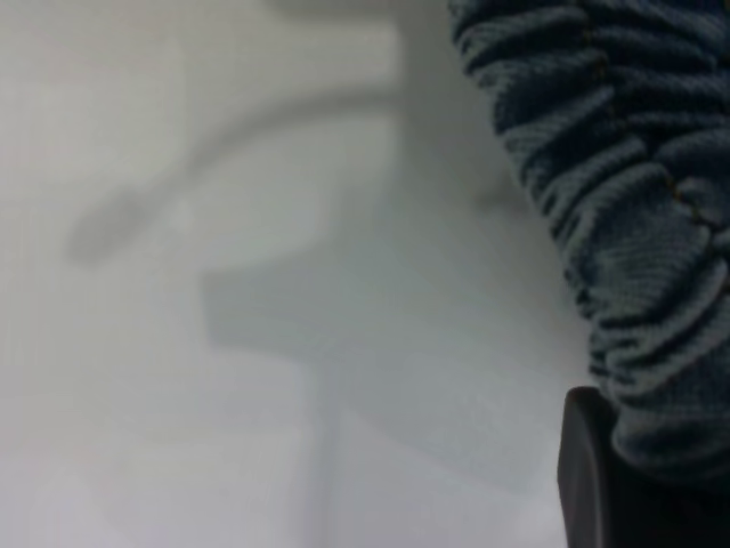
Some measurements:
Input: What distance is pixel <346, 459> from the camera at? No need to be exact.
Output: 280 mm
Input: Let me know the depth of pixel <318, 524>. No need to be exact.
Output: 286 mm
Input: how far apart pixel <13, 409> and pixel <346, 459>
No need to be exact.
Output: 130 mm
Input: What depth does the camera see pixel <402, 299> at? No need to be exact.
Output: 264 mm
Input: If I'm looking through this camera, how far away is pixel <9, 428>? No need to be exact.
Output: 274 mm
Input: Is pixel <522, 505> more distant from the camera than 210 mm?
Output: yes
